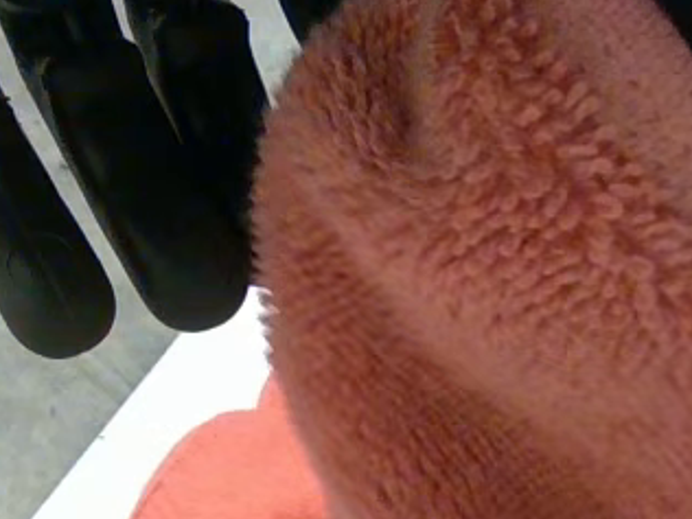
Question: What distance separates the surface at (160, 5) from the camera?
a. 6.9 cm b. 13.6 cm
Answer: b.

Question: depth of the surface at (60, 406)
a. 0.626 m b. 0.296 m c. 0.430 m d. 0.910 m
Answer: a.

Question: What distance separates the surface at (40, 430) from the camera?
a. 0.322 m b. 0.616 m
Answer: b.

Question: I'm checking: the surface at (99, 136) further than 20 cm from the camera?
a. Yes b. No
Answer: b.

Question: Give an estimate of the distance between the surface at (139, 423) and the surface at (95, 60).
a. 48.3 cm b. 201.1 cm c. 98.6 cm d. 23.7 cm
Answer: a.

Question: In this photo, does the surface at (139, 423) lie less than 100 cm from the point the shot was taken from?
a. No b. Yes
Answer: b.

